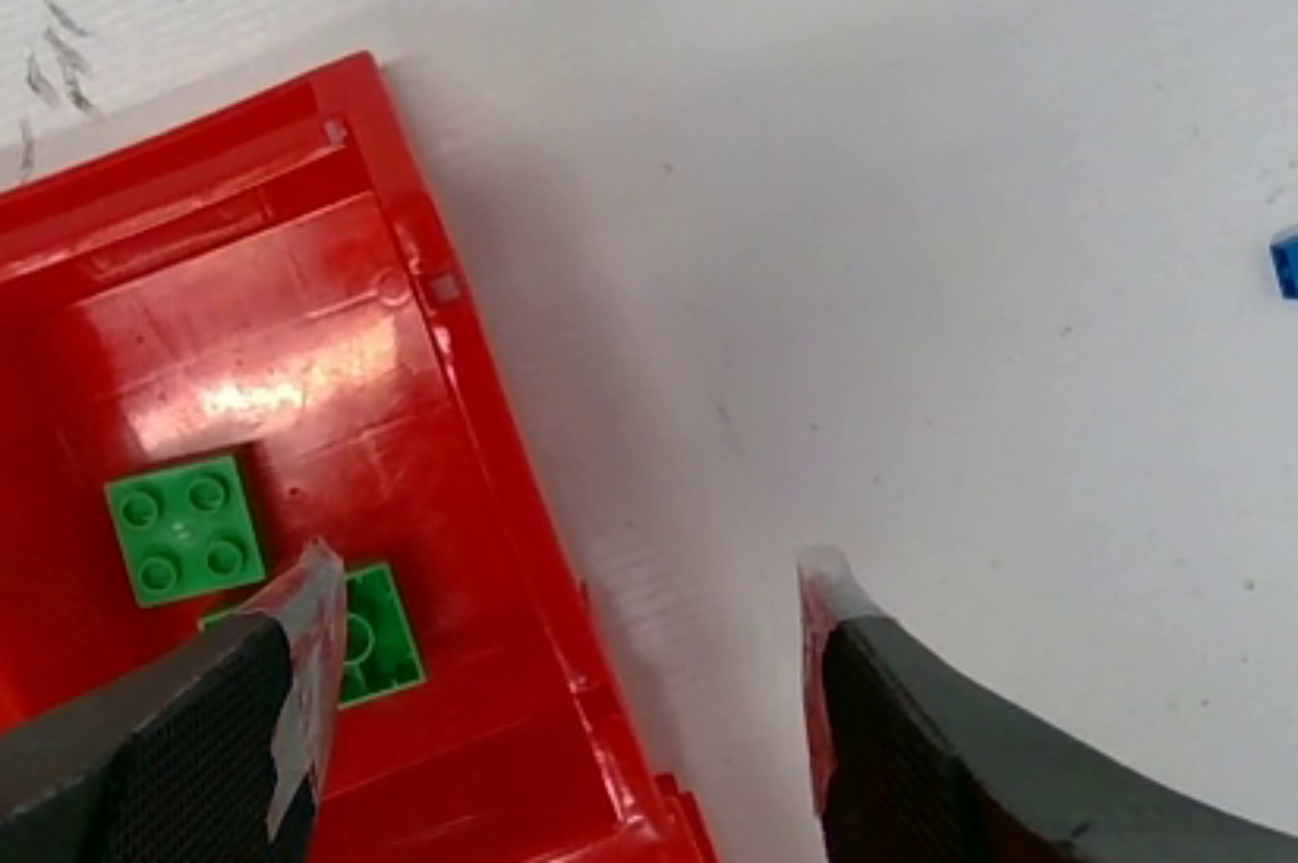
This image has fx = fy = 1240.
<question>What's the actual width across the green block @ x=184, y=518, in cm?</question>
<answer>3.1 centimeters</answer>
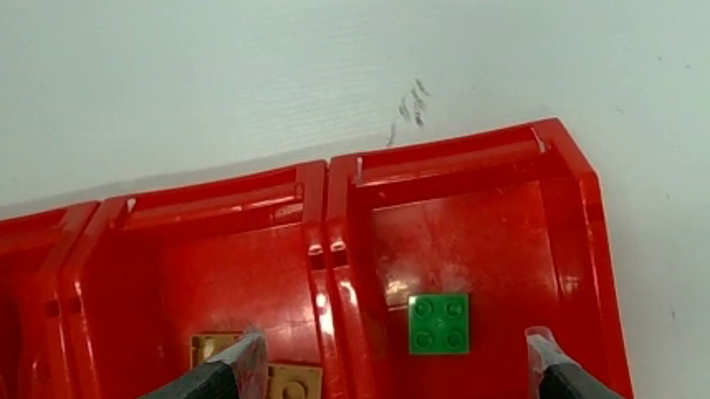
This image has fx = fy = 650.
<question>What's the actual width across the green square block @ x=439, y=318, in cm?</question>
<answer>3.1 centimeters</answer>
